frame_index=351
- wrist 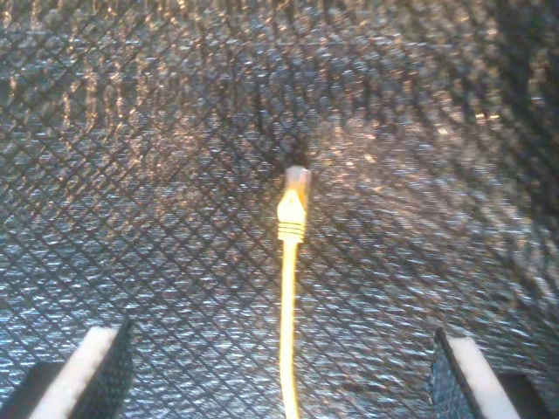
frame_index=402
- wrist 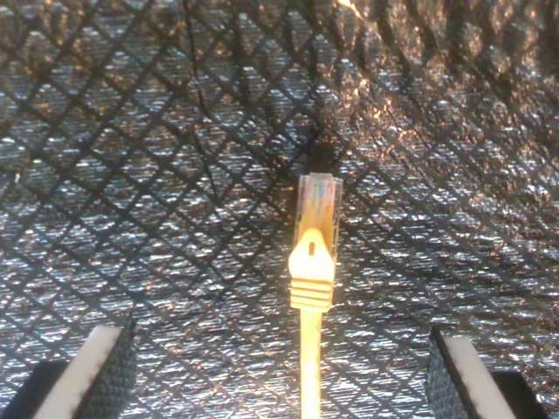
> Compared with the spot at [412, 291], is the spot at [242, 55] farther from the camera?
No
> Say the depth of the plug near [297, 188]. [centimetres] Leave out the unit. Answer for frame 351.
26.5
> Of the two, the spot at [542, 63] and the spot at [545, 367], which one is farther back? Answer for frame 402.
spot at [545, 367]
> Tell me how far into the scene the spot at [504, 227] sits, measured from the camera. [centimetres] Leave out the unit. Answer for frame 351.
27.7
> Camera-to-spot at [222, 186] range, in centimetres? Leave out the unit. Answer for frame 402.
14.5
